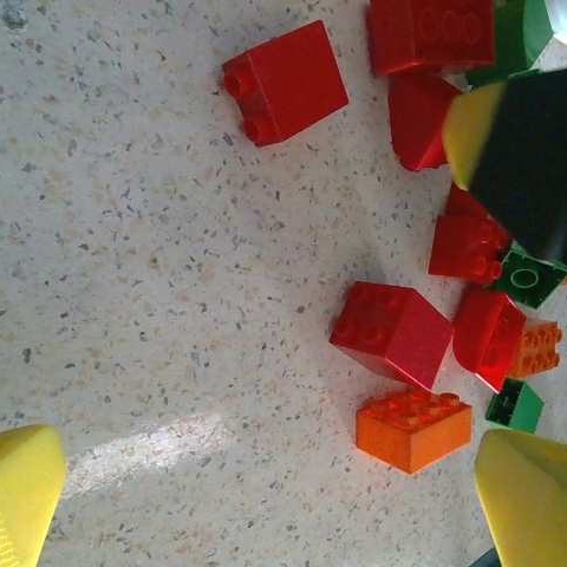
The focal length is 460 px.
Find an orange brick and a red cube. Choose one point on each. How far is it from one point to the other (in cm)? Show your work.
Orange brick: at (412, 431), depth ≈ 19.8 cm
Red cube: at (390, 334), depth ≈ 18.2 cm
Gap in the image plane ≈ 4.6 cm
Depth gap = 19.8 - 18.2 = 1.6 cm
Straight-line distance = √(gap in the image plane² + depth gap²) = √(4.6² + 1.6²) = 4.9 cm
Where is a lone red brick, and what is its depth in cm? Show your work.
Position in the image: (286, 84)
Opposite edges: (267, 42), (306, 128)
Size in pixels = √((306 - 267)² + (128 - 42)²) = 94 px
Physical size ≈ 3.1 cm
Distance = focal length × physical size / size in pixels = 460 × 3.1 / 94 = 15.2 cm
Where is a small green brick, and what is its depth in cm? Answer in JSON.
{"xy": [514, 404], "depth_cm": 29.0}
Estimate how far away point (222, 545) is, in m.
0.181
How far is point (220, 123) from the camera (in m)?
0.162
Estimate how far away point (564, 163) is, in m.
0.131
